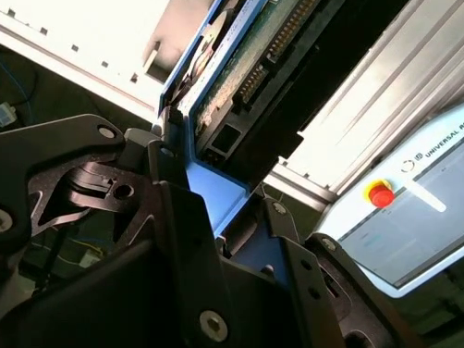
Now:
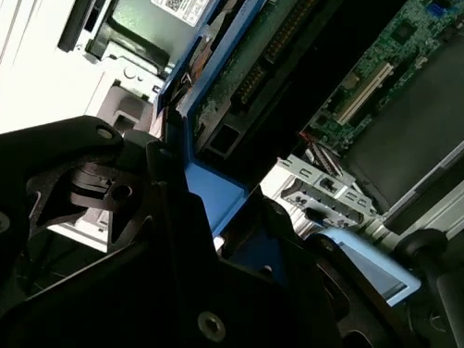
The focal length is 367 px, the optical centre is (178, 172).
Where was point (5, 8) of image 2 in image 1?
out of view
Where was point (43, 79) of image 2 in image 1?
out of view
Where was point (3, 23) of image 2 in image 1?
out of view
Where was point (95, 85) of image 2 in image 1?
out of view
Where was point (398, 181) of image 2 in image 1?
out of view
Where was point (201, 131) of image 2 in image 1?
moved
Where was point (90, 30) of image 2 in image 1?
out of view
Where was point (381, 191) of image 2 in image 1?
out of view
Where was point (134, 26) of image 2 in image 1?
out of view
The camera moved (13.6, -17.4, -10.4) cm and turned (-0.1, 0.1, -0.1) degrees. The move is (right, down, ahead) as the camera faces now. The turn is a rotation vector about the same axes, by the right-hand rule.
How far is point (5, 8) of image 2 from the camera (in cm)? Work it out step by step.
Match in image 1: out of view, so can't triangulate
Estimated depth ≈ 41.7 cm
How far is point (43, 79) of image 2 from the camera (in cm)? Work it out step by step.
Match in image 1: out of view, so can't triangulate
Estimated depth ≈ 45.9 cm
